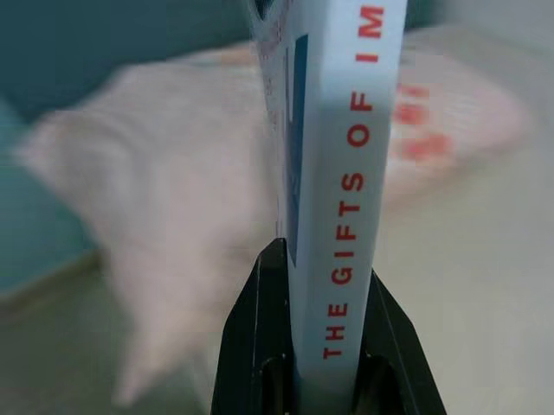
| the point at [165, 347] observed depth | 31 cm. |
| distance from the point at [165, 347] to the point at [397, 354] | 29 cm. |
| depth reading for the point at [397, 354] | 6 cm. |
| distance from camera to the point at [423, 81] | 45 cm. |
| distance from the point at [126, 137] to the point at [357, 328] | 37 cm. |
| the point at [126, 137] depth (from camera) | 37 cm. |
